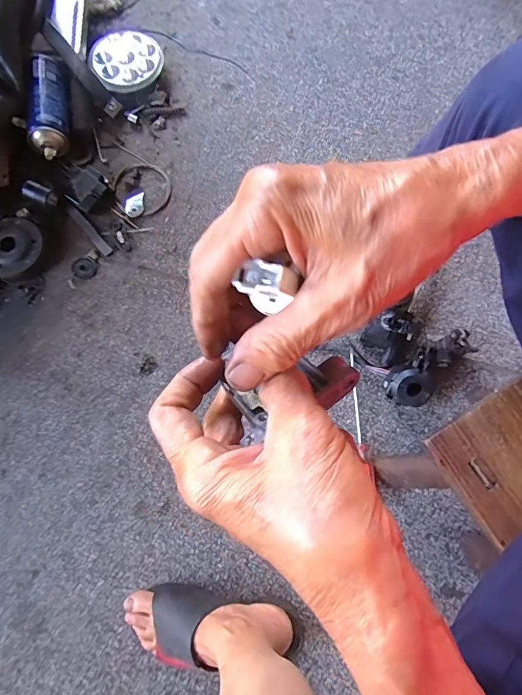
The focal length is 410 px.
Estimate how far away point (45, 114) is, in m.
0.68
